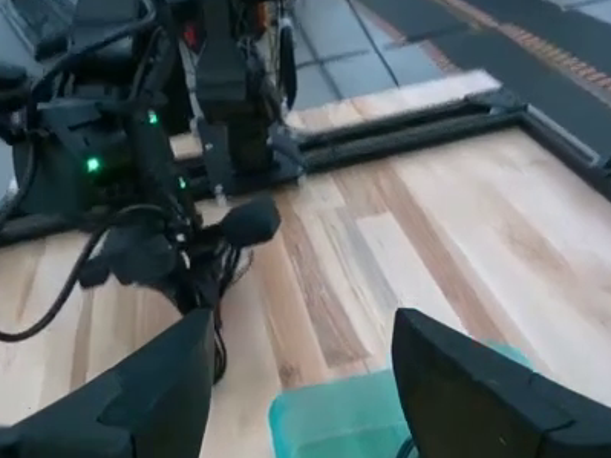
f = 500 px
the translucent teal tray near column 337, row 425 left/right from fingers (inches; positive means right): 2
remaining TCP advance to the translucent teal tray (inches): 9
wrist cam up-down from the tool axis to the translucent teal tray (inches; positive means down): 8
